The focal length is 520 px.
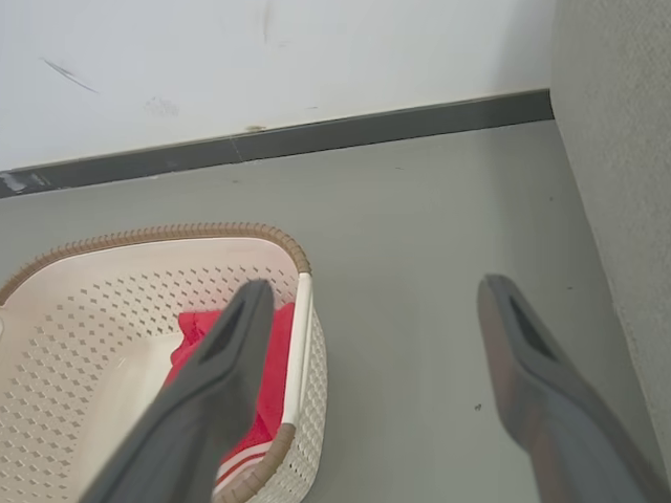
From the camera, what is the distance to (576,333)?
1.532 ft

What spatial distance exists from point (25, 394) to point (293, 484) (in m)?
0.26

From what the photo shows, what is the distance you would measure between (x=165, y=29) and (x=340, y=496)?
0.50 metres

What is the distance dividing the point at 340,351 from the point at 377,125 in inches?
11.65

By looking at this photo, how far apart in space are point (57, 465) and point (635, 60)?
54.5 cm

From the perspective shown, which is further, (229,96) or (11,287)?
(229,96)

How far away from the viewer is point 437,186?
2.009ft

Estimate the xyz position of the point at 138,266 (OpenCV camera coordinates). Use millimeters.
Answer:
(-176, 13, 471)

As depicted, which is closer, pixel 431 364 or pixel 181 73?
pixel 431 364

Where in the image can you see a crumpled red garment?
[274,372]

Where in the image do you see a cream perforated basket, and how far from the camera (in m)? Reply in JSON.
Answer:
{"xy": [95, 256], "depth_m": 0.463}

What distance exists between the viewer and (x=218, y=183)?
0.70m

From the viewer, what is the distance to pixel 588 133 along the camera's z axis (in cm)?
36.7

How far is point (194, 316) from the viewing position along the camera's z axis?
0.52 meters

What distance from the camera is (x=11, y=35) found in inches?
22.69

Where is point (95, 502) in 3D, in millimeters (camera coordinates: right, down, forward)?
(-30, 31, 63)

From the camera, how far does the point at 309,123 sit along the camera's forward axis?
658 mm

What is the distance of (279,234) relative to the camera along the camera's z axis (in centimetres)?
40.6

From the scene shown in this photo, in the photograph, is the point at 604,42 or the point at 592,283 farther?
the point at 592,283
